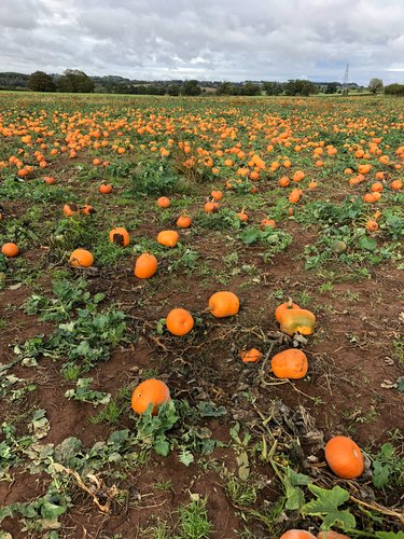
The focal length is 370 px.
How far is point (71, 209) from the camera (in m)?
6.996
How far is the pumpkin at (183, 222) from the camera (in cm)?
694.5
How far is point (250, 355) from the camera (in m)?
3.812
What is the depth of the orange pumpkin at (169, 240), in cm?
618.8
